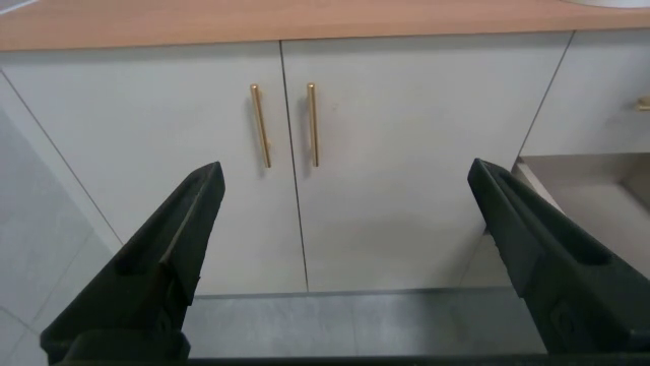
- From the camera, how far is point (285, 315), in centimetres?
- 95.8 cm
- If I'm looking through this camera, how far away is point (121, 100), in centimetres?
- 49.2 cm
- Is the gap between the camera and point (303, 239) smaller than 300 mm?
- no
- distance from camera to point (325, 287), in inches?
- 34.6 in
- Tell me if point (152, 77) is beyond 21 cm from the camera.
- yes
